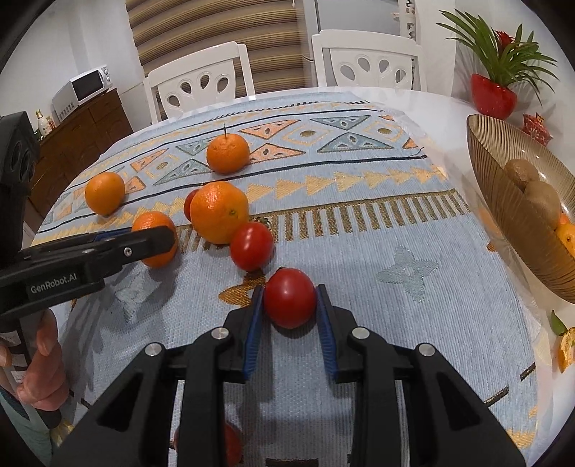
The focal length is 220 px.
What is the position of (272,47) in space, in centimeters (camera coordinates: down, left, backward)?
(-141.4, 11.2, -119.7)

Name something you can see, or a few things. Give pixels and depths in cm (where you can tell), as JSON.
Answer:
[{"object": "red tomato", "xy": [289, 297], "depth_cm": 10.4}, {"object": "green plant", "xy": [502, 64]}, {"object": "ribbed amber bowl", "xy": [510, 230]}]

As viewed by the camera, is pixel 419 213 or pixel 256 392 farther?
pixel 419 213

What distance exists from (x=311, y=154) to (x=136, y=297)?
213mm

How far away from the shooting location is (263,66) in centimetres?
132.1

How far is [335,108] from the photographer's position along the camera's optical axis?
29.6 cm

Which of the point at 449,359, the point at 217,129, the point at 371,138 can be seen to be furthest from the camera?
the point at 217,129

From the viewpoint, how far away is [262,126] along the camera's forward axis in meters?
0.279

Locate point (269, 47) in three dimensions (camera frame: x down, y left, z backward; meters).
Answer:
(-1.413, 0.138, -1.194)

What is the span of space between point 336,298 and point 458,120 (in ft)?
1.547

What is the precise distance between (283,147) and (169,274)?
0.585ft

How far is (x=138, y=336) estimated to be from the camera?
0.391ft

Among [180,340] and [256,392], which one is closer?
[256,392]

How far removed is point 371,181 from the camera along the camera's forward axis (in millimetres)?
184

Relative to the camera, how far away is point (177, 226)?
18.3cm

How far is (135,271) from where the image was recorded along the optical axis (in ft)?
0.512

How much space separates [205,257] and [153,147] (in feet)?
0.944

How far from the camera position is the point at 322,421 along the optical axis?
0.081 metres
